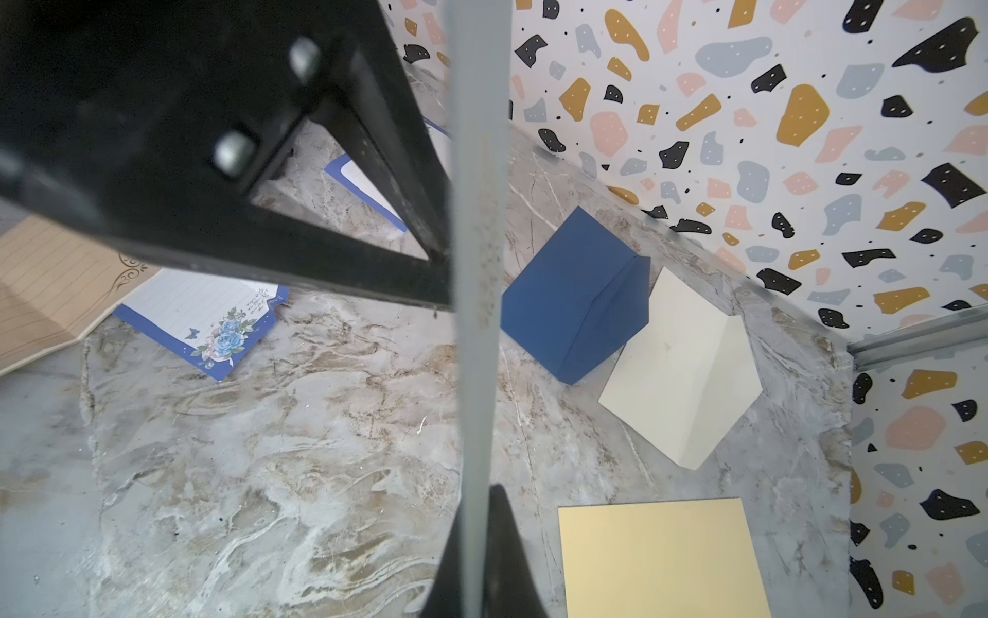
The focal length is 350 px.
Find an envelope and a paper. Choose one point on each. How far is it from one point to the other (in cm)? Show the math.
Envelope: pixel (574, 303), depth: about 43.9 cm
Paper: pixel (684, 384), depth: about 42.7 cm
Offset across the image: about 16.3 cm
Depth offset = 43.9 - 42.7 = 1.2 cm
Total distance = sqrt(offset across the image^2 + depth offset^2) = sqrt(16.3^2 + 1.2^2) = 16.3 cm
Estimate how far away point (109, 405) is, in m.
0.302
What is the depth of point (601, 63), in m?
0.427
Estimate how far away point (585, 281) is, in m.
0.454
